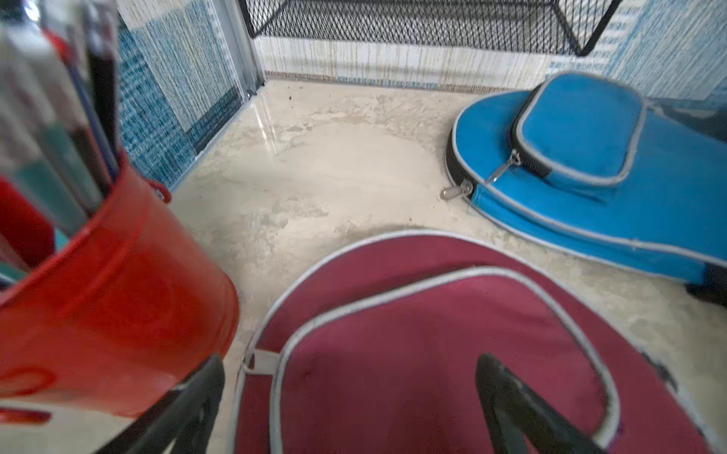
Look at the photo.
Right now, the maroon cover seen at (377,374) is 4 centimetres from the gripper tips.
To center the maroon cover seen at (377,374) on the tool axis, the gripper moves 1 centimetre right and 4 centimetres down.
